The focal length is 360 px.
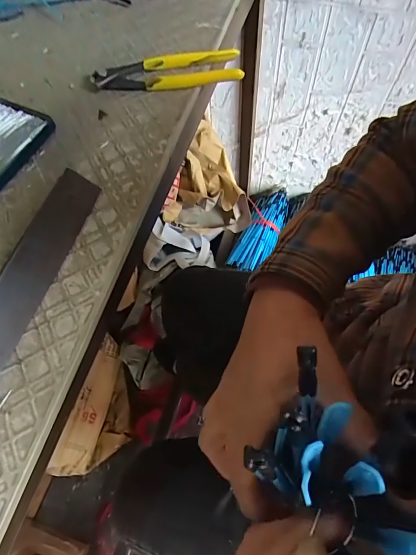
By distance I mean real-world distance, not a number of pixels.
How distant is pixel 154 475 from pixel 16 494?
27.1 cm

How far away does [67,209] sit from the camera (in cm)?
32.5

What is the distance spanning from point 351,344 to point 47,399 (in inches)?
11.86

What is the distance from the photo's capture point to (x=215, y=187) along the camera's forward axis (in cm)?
90.8

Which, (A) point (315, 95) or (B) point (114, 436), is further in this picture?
(B) point (114, 436)

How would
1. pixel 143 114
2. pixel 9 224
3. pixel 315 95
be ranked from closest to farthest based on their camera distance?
pixel 9 224, pixel 143 114, pixel 315 95

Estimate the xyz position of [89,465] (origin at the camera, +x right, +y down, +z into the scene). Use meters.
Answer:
(-0.303, 0.480, 0.925)

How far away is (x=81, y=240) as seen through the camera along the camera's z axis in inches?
12.70

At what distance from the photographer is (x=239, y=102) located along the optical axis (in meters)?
0.868

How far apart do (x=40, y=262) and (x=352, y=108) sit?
2.472 feet

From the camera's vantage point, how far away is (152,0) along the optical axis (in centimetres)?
47.5

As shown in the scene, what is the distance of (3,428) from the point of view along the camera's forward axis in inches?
10.13

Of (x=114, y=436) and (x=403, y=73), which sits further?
(x=114, y=436)

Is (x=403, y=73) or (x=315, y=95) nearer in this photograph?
(x=403, y=73)

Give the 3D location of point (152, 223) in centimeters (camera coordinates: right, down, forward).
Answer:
(-13.8, -13.3, 89.4)

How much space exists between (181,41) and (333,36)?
1.257ft

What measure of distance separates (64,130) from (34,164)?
2.03 inches

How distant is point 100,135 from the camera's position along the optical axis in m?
0.376

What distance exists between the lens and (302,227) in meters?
0.278

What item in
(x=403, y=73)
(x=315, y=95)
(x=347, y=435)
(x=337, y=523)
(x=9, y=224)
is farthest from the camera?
(x=315, y=95)

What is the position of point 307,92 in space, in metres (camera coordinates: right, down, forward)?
(0.217, -0.402, 0.787)

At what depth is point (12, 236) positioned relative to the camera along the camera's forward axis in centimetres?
32.8

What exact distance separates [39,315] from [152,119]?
0.233m
